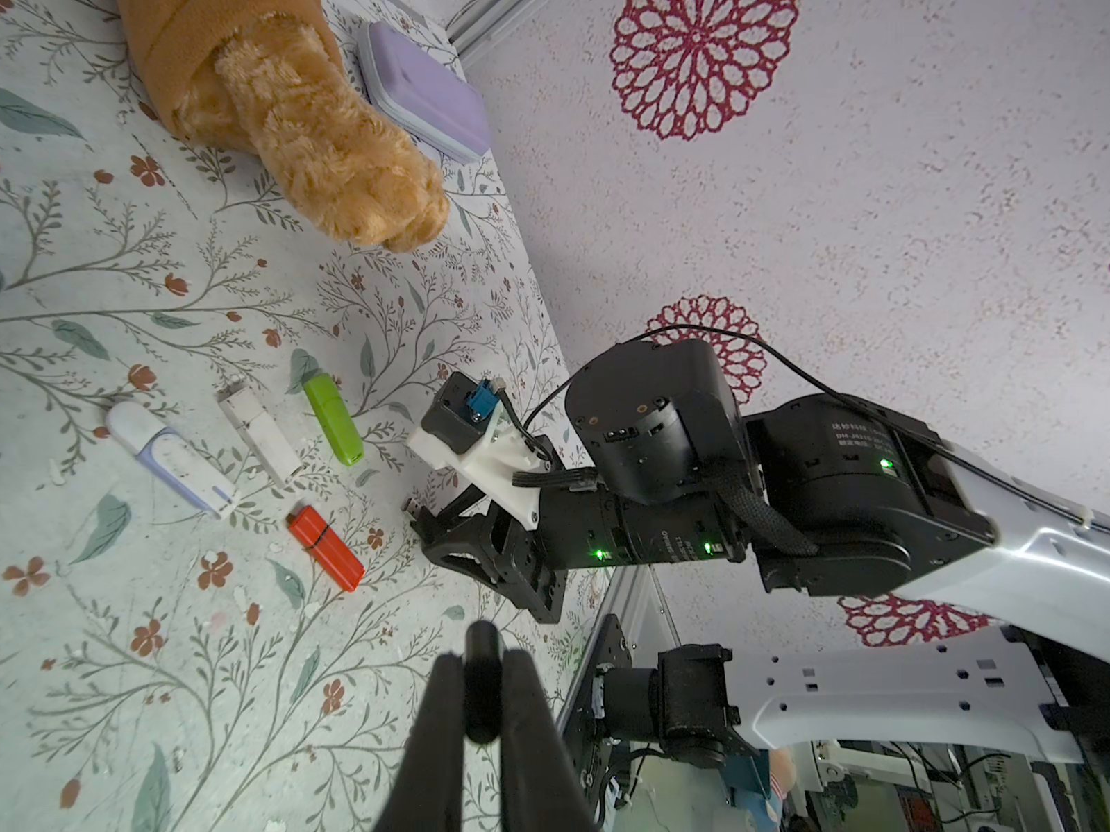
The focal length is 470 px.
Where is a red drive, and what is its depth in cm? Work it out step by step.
Pixel: (325, 548)
Edges: (293, 509), (359, 583)
Size in the image = √((359 − 293)² + (583 − 509)²) = 99 px
True size ≈ 6.0 cm
Distance = focal length × true size / size in the image = 470 × 6.0 / 99 = 28.5 cm
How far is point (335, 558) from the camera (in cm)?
28.4
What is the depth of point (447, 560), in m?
0.344
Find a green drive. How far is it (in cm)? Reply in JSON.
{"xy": [333, 420], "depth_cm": 31.1}
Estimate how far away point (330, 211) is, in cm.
24.3
